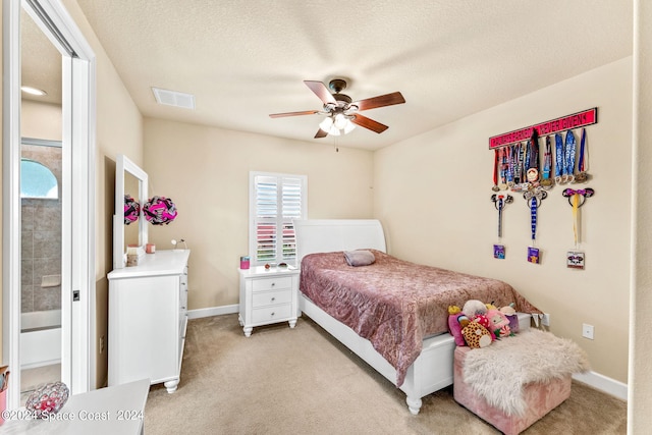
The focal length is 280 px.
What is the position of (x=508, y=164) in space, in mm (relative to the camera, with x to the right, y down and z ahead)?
(1861, -539, 2809)

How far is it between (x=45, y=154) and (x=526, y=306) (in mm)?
3689

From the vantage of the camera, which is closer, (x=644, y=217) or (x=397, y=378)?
(x=644, y=217)

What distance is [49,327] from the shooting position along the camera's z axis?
58.8 inches

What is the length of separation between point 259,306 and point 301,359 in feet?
2.76

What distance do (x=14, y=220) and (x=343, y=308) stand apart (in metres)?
2.29

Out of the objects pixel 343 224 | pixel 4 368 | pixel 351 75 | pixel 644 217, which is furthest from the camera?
pixel 343 224

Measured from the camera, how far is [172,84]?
253cm

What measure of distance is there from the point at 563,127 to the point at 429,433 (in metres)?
2.66

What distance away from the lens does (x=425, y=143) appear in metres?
3.82

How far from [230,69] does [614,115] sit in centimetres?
305

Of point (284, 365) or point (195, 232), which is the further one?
point (195, 232)

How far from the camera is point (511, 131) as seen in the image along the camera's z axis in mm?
2805

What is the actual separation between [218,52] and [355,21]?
103 centimetres

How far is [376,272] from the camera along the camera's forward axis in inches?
124

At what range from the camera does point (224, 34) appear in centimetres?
185

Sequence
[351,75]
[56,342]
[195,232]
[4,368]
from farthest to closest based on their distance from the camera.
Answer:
[195,232] → [351,75] → [56,342] → [4,368]

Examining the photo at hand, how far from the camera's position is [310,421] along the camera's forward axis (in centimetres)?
185

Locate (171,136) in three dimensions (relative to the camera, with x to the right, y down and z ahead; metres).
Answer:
(-1.93, -1.02, 3.46)

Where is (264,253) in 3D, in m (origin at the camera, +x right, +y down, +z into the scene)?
(-0.89, 0.51, 3.97)

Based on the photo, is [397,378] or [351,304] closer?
[397,378]

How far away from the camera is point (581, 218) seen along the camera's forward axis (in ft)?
7.58

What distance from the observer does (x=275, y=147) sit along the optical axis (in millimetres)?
4051
